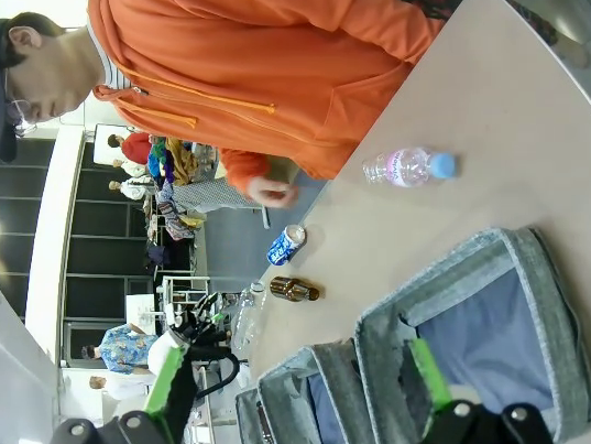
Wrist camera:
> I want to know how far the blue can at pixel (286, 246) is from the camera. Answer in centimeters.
Maybe 91 cm.
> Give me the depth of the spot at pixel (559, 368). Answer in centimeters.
That's 27 cm.
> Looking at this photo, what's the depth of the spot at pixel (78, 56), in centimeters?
Approximately 55 cm.
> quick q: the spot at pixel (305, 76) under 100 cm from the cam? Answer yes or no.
yes
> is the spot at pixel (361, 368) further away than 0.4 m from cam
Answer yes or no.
yes
